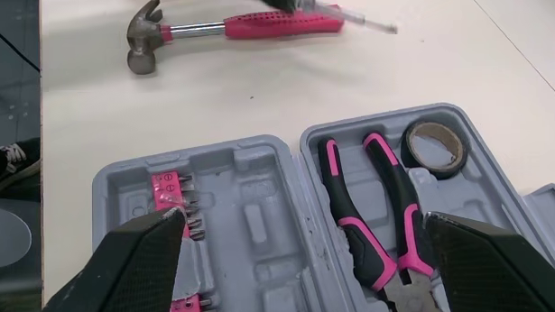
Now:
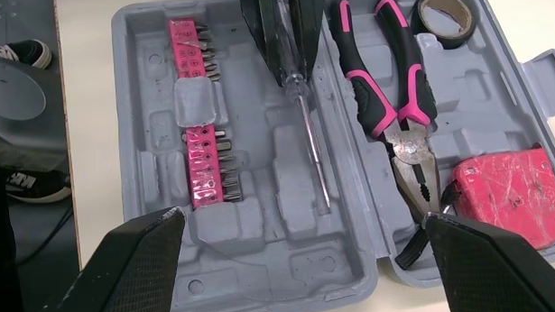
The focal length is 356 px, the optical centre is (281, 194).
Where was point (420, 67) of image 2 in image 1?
[416, 207]
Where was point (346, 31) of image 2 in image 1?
[335, 174]
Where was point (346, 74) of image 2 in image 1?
[338, 222]
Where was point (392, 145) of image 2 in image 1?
[394, 304]
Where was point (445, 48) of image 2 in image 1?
[439, 179]
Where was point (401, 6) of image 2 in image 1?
[388, 140]
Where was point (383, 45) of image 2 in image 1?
[375, 180]
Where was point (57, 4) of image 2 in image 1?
[42, 158]
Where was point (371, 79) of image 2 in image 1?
[365, 227]
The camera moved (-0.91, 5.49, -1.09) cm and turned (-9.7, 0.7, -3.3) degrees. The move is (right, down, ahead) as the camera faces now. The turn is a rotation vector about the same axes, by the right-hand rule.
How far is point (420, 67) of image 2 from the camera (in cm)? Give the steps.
In image 1: (416, 207)
Lens distortion: small
Without the rotation = (416, 207) rotated by (9.7, -0.7, 3.3) degrees = (413, 154)
Shift in y = 154 - 67 = 87 px
Pixels from centre = 154 - 194 = -40 px
Depth = (focal length × move down - pixels from centre × move ahead) / shift = (356 × 5.49 - (-40) × (-1.09)) / 87 = (1954.44 - 43.6) / 87 = 1910.84 / 87 = 22.0 cm
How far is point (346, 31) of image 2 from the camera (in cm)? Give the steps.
In image 1: (335, 174)
Lens distortion: small
Without the rotation = (335, 174) rotated by (9.7, -0.7, 3.3) degrees = (335, 116)
Shift in y = 116 - 31 = 85 px
Pixels from centre = 116 - 194 = -78 px
Depth = (focal length × move down - pixels from centre × move ahead) / shift = (356 × 5.49 - (-78) × (-1.09)) / 85 = (1954.44 - 85.02) / 85 = 1869.42 / 85 = 22.0 cm
